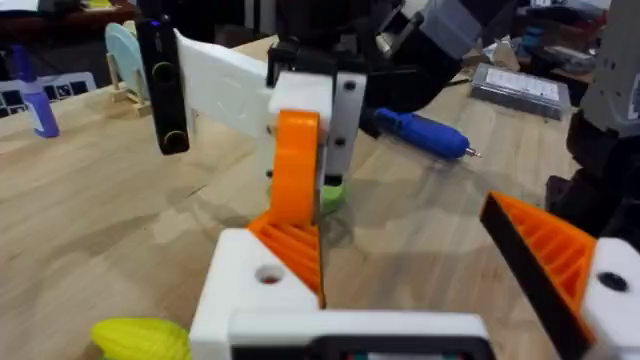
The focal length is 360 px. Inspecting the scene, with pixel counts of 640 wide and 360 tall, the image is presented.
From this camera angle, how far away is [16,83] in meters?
1.267

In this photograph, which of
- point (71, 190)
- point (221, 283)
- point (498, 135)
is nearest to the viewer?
point (221, 283)

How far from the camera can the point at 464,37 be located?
0.299 m

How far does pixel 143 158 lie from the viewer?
47.0cm

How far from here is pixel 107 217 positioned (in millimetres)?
380

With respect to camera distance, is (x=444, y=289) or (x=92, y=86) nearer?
(x=444, y=289)

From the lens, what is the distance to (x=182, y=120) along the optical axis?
31.9 centimetres

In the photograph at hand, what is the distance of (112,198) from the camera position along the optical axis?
40.5 centimetres

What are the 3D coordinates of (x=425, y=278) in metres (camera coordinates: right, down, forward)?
(0.109, 0.096, 0.367)

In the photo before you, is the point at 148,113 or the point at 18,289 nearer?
the point at 18,289

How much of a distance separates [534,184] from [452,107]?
0.259 m

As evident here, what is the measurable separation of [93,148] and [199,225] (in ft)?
0.686

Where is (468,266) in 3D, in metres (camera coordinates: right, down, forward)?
(0.161, 0.088, 0.389)

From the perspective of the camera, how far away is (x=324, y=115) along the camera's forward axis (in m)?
0.184

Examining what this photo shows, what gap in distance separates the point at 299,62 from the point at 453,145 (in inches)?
14.62

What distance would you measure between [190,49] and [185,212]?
188mm

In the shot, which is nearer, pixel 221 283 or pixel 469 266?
pixel 221 283

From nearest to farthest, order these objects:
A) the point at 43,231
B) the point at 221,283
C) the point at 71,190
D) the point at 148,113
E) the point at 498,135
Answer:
the point at 221,283, the point at 43,231, the point at 71,190, the point at 148,113, the point at 498,135

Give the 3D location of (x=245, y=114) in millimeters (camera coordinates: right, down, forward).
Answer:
(-55, -53, 277)

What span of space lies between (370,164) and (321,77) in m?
0.310

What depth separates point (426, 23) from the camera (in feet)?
0.975

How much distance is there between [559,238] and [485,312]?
0.244m

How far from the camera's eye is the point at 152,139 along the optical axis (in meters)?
0.510
